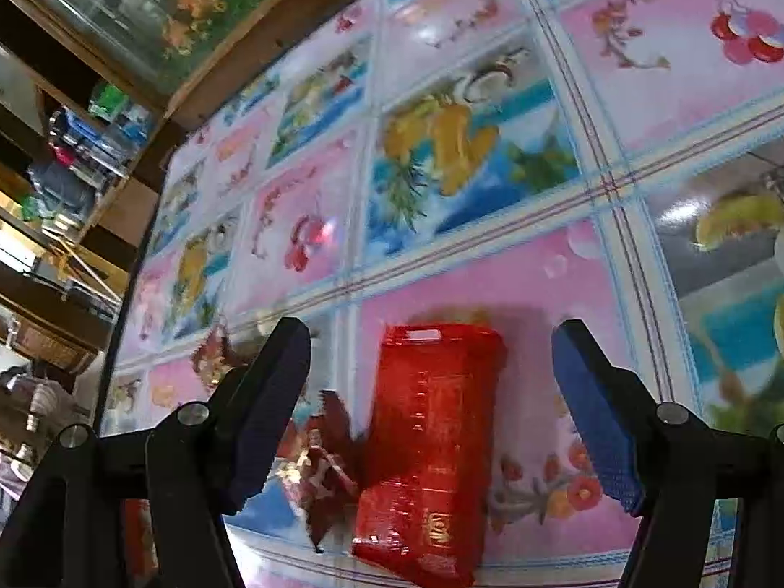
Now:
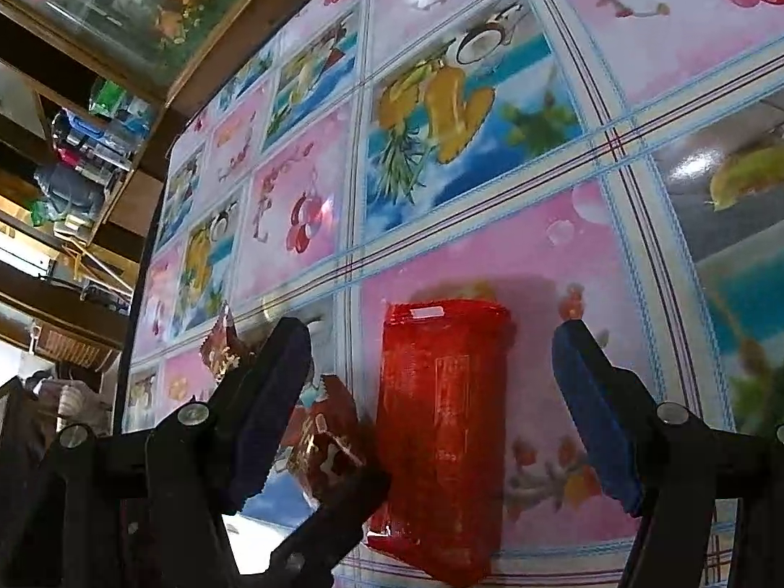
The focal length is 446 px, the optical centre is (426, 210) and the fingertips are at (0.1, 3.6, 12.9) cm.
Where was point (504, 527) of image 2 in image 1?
[488, 540]
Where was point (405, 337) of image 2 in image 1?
[401, 357]
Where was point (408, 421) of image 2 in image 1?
[400, 437]
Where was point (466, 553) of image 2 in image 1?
[451, 563]
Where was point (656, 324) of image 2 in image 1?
[640, 354]
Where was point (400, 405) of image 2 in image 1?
[393, 422]
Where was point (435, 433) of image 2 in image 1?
[427, 448]
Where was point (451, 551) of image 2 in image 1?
[436, 561]
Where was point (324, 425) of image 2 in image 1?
[318, 439]
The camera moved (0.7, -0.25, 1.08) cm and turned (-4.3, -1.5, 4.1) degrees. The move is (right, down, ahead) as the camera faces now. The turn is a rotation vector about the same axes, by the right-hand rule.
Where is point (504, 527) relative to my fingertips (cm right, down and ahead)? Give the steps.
In image 1: (488, 540)
Lens distortion: too large to triangulate
Depth by eye ≈ 12.3 cm
Right of the camera ≈ 2.7 cm
Down from the camera ≈ 10.9 cm
Offset = (right, down, depth) − fingertips = (2.7, 10.9, 12.3) − (0.1, 3.6, 12.9) = (2.6, 7.3, -0.6) cm
Between the fingers? no
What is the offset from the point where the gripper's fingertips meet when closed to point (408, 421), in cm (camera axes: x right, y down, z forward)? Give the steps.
In image 1: (400, 437)
Lens distortion: too large to triangulate
Depth by eye ≈ 15.0 cm
Right of the camera ≈ -0.7 cm
Down from the camera ≈ 7.7 cm
Offset = (right, down, depth) − fingertips = (-0.7, 7.7, 15.0) − (0.1, 3.6, 12.9) = (-0.8, 4.1, 2.1) cm
Between the fingers? no
